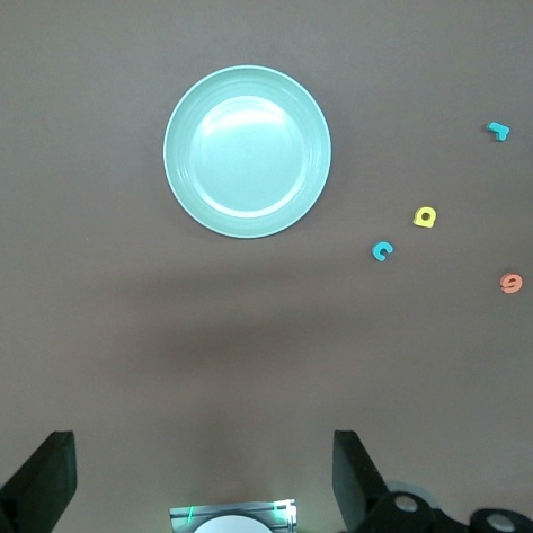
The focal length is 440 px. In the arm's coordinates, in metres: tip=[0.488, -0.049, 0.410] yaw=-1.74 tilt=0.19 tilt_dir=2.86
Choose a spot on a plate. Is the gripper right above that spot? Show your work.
Plate: at (248, 134)
Spot straight below the gripper: (231, 237)
Offset right in the image: about 0.022 m
Offset up in the image: about 0.121 m
Image right, in the arm's axes = (cos(yaw), sin(yaw)) = (cos(-1.74), sin(-1.74)) = (-0.168, -0.986)
Image up, in the arm's axes = (-sin(yaw), cos(yaw)) = (0.986, -0.168)
Move = offset right * image right + offset up * image up = 0.022 * (-0.168, -0.986) + 0.121 * (0.986, -0.168) = (0.116, -0.042) m
Goal = tip + move = (0.488, -0.049) + (0.116, -0.042) = (0.604, -0.091) m
Distance to move = sqrt(0.116^2 + (-0.042)^2) = 0.123 m
Lined up (within 0.02 m)? 0.123 >= 0.02, so no
